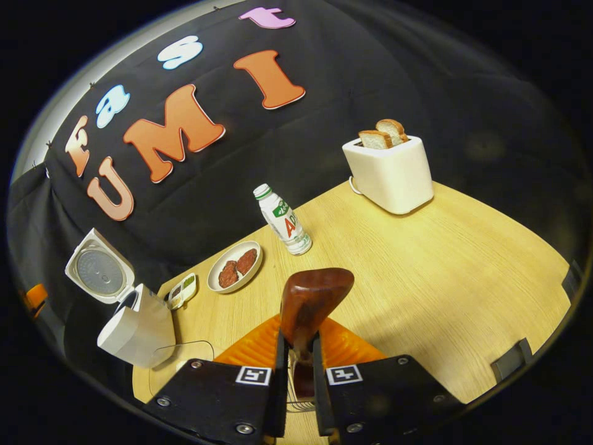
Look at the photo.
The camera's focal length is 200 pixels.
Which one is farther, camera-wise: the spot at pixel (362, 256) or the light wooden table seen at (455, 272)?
the spot at pixel (362, 256)
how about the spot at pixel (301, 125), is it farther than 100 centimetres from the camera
no
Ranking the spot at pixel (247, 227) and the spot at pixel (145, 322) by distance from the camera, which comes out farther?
the spot at pixel (247, 227)
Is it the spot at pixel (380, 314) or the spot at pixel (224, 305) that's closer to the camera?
the spot at pixel (380, 314)
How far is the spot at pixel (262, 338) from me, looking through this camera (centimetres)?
9.9 centimetres
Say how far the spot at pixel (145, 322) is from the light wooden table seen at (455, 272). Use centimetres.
61.3 centimetres
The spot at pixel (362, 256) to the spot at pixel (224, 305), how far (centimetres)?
35.0 centimetres
